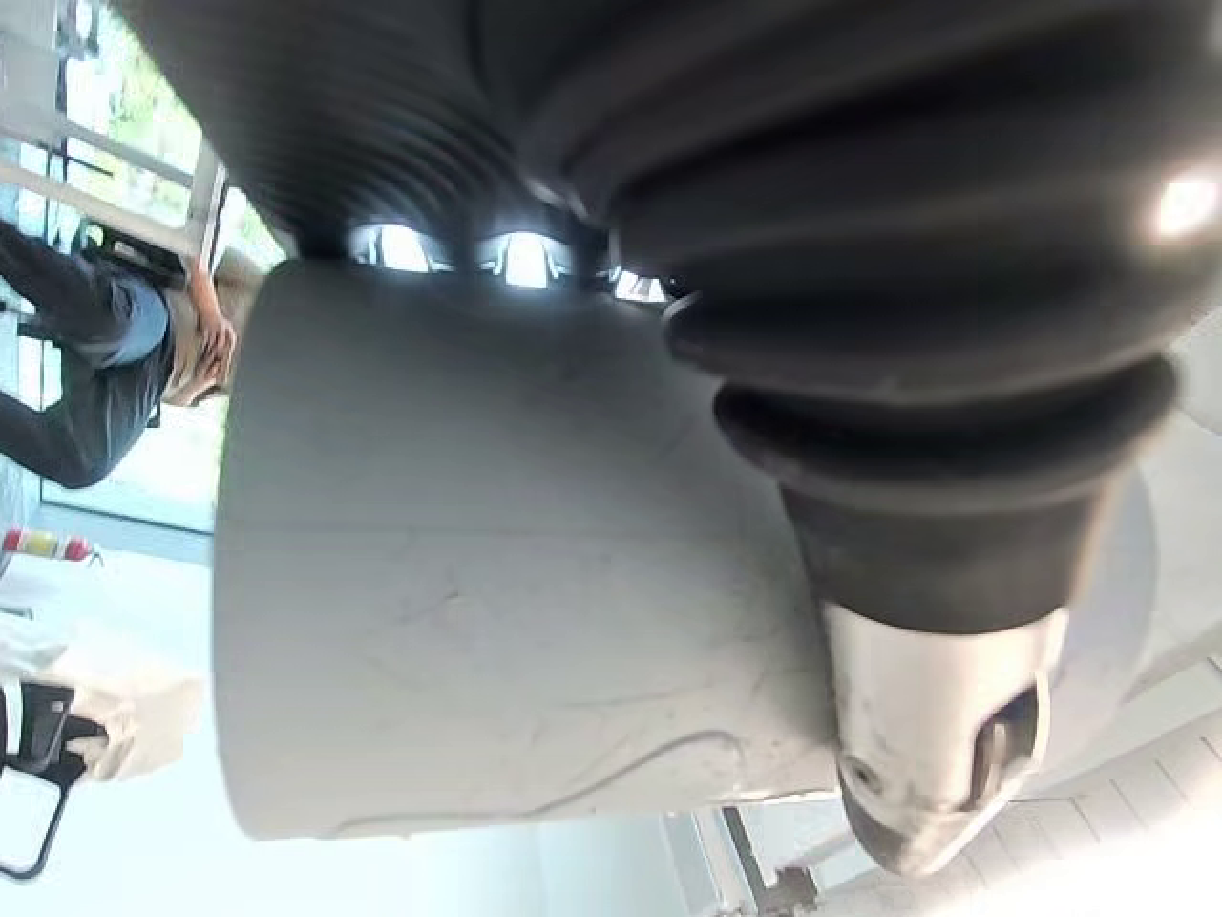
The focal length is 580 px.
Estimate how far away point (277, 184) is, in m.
0.07
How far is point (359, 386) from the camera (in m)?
0.08
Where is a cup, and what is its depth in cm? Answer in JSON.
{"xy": [497, 574], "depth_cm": 7.4}
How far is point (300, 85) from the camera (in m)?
0.06
